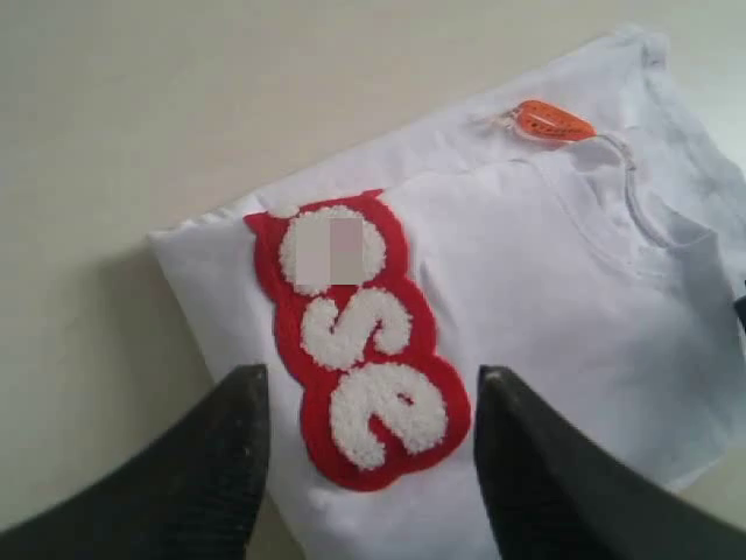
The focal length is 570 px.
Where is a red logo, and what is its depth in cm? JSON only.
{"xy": [356, 340], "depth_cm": 24.4}
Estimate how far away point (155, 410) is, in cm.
26.0
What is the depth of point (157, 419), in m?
0.259
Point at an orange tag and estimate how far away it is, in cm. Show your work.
Position in the image: (550, 120)
Edge pixels: (513, 112), (593, 135)
Apparent size = sqrt((593 - 513)^2 + (135 - 112)^2) = 83 px
Real size: about 5.1 cm
Distance = focal length * real size / apparent size = 570 * 5.1 / 83 = 35.0 cm
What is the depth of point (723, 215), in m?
0.366
